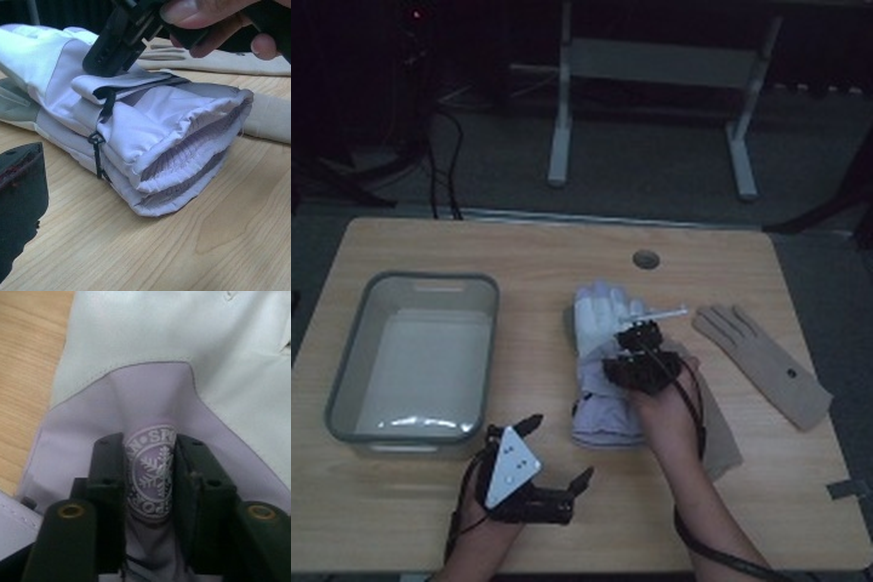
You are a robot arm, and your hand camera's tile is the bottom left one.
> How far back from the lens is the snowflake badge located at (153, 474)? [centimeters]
about 10 cm
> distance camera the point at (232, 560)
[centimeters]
about 7 cm
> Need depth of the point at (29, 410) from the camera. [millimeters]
about 184 mm
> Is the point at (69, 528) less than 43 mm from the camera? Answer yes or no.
no
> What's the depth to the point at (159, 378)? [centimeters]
about 10 cm
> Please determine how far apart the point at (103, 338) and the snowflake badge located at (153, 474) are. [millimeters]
about 47 mm
